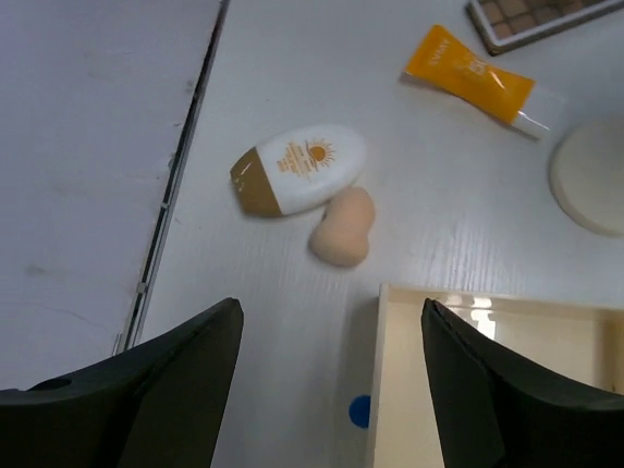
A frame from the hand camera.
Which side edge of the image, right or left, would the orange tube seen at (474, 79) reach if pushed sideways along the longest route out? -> Left
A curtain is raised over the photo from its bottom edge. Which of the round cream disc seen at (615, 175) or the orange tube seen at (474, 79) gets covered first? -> The round cream disc
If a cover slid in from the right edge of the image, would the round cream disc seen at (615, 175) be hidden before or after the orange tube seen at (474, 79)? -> Before
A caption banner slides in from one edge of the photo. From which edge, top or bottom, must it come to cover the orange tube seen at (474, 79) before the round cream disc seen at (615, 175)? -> Top
